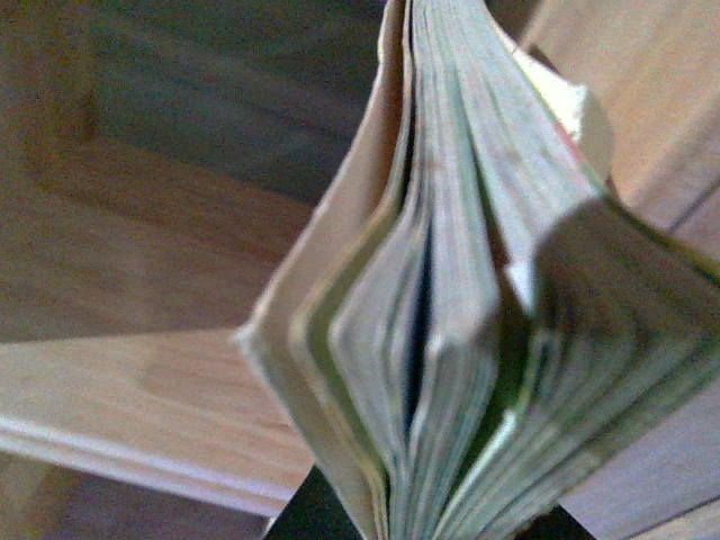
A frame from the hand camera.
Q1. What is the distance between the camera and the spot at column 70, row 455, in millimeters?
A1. 258 mm

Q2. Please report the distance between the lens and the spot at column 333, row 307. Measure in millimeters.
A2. 66 mm

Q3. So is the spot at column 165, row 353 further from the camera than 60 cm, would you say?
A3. No

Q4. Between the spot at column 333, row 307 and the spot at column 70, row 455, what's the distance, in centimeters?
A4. 27.3 cm

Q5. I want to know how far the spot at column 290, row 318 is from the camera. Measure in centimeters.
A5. 6.7 cm

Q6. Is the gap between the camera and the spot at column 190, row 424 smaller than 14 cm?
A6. No

